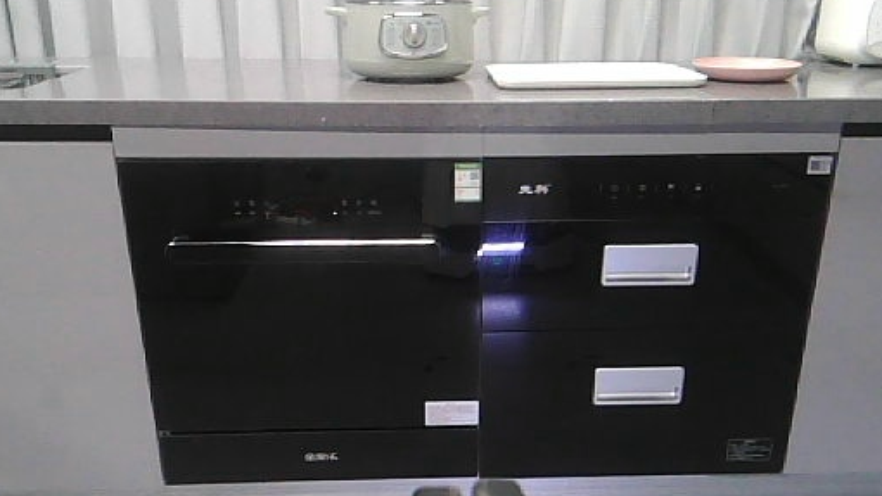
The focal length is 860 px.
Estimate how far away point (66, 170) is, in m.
1.372
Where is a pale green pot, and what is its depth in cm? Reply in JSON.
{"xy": [410, 37], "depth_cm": 149.5}
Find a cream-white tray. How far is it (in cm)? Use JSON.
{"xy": [599, 73], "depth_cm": 163.2}
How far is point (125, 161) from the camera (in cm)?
137.4
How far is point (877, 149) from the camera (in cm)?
142.7
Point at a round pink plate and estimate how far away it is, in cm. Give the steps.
Pixel: (746, 69)
Edge pixels: (697, 69), (799, 69)
Apparent size = 799 - 697 = 102 px
True size: about 17.9 cm
Distance = focal length * true size / apparent size = 860 * 17.9 / 102 = 150.9 cm
